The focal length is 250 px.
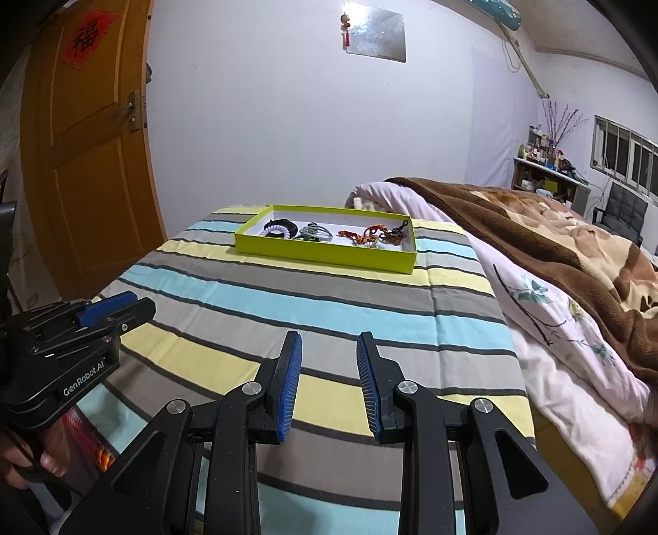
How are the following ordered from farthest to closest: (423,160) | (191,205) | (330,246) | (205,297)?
(423,160) > (191,205) > (330,246) > (205,297)

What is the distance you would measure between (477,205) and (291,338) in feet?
2.386

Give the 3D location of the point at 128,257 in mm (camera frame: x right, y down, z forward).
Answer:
(-1004, -95, 984)

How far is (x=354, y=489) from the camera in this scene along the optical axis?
0.123m

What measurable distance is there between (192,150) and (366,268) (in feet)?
4.136

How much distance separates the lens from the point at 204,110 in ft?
3.266

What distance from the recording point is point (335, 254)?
1.159 feet

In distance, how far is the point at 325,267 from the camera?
0.358 meters

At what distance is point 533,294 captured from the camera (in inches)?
13.98

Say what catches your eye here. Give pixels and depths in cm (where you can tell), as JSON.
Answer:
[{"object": "brown blanket", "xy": [555, 247]}, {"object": "shallow lime-green box", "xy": [325, 252], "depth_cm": 35.5}, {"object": "floral quilt", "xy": [555, 329]}]

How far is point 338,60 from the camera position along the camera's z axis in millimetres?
1021

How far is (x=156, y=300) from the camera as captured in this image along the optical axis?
287 mm

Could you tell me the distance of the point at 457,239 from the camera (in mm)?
434

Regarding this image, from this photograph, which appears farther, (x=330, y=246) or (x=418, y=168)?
(x=418, y=168)

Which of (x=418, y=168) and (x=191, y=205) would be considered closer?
(x=191, y=205)

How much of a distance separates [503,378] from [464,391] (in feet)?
0.161

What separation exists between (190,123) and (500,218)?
4.704ft

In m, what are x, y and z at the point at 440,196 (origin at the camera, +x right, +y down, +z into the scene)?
(0.337, -0.238, 0.677)
